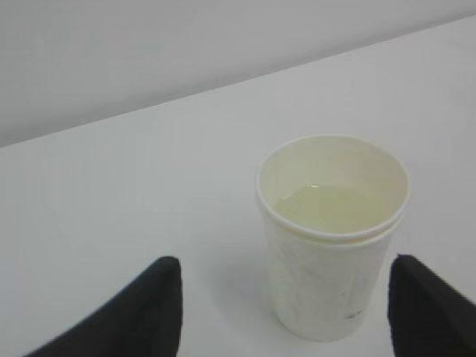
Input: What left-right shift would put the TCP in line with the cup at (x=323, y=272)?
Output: right by 1.7 cm
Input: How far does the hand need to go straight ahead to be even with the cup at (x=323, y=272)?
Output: 6.0 cm
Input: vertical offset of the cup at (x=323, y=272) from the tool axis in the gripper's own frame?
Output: down by 3.5 cm
